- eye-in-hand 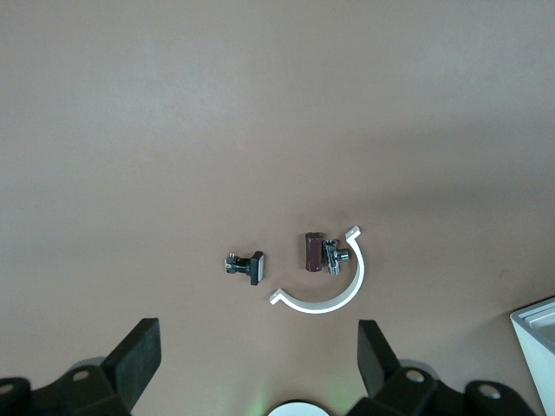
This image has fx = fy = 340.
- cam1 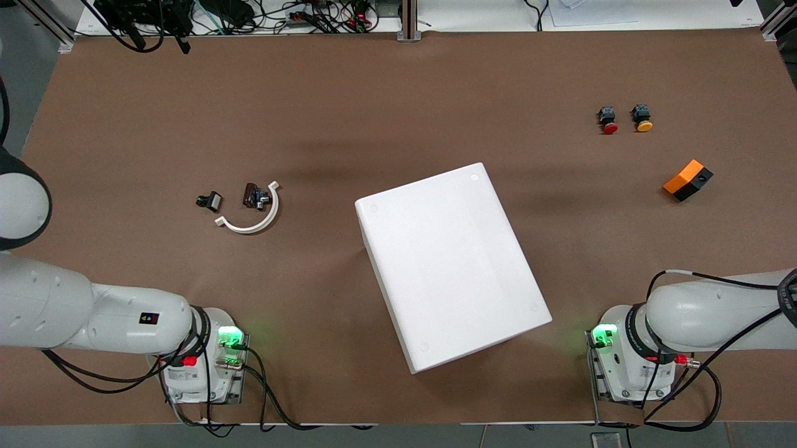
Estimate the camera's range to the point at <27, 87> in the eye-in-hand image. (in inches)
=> Roughly 20.6 in.
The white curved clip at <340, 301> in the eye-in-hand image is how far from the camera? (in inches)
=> Roughly 23.0 in.
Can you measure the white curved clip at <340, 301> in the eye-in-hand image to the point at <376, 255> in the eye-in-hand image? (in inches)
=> Roughly 4.0 in.
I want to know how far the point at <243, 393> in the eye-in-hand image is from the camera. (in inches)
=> Roughly 26.3 in.
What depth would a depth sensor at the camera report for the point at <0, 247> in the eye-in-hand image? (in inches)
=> Roughly 23.6 in.
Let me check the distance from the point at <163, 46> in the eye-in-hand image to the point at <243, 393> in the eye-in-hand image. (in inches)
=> Roughly 25.3 in.
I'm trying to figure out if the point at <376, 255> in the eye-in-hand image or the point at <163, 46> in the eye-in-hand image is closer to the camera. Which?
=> The point at <163, 46> in the eye-in-hand image.
